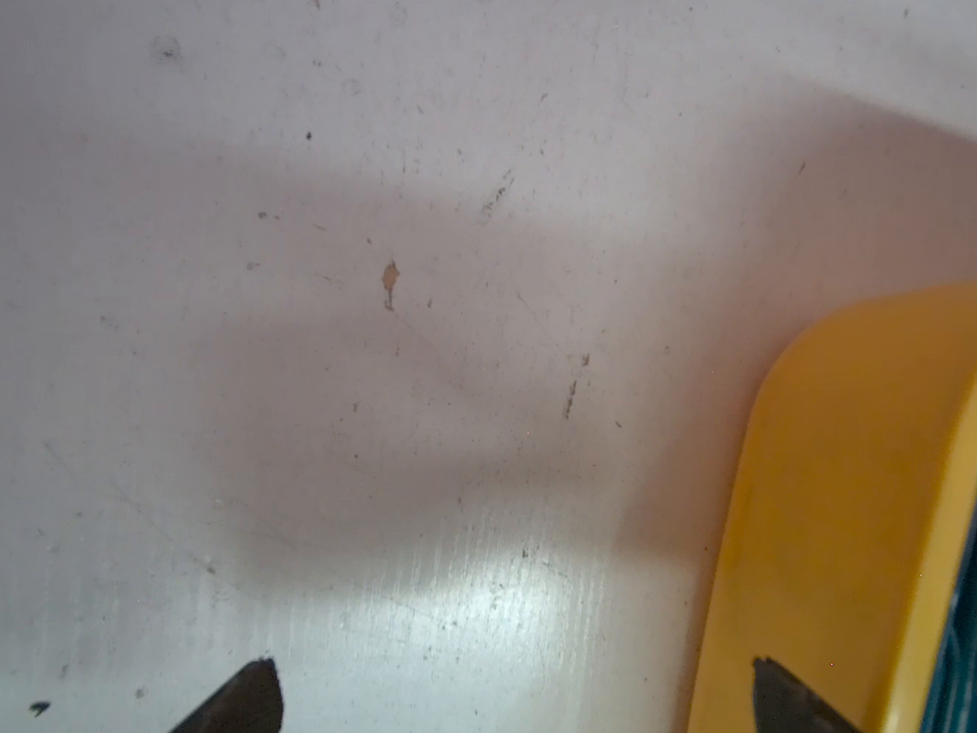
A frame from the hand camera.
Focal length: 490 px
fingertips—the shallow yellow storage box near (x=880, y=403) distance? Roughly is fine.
4in
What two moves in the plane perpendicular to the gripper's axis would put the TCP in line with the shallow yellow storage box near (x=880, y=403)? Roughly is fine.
right 3in and up 2in
